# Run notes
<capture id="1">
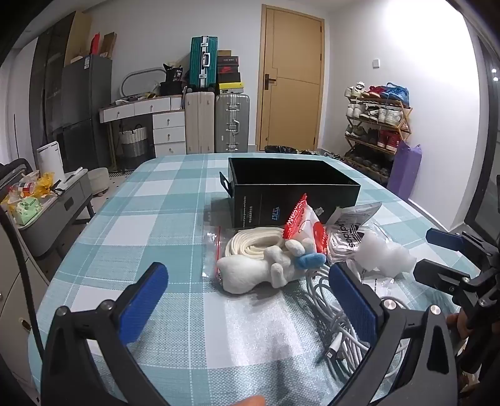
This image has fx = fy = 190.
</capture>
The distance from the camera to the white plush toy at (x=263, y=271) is 16.3 cm.
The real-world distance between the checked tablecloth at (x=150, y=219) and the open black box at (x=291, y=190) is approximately 20.9 cm.
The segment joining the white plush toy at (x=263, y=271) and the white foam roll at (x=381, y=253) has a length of 12.9 cm.
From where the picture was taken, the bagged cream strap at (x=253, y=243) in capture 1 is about 21.6 cm away.
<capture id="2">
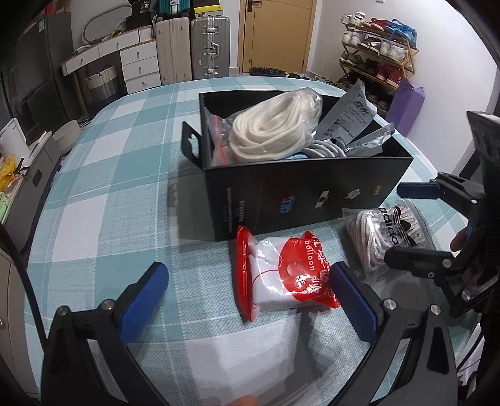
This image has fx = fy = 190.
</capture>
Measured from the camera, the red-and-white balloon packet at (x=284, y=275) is 11.2 cm away.
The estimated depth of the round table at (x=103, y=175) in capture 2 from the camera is 18.5 cm.
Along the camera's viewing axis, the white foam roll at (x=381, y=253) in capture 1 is 16.5 cm out.
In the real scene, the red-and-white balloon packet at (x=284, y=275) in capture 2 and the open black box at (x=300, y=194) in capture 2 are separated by 5.2 cm, point to point.
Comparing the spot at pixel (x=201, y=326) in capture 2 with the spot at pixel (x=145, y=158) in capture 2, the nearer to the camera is the spot at pixel (x=201, y=326) in capture 2.
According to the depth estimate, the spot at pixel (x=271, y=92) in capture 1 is 212.3 cm from the camera.
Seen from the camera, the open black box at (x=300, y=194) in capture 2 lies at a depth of 12.1 cm.
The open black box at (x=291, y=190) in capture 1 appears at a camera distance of 22.1 cm.
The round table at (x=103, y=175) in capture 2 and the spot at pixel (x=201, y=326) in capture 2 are 20.5 cm apart.
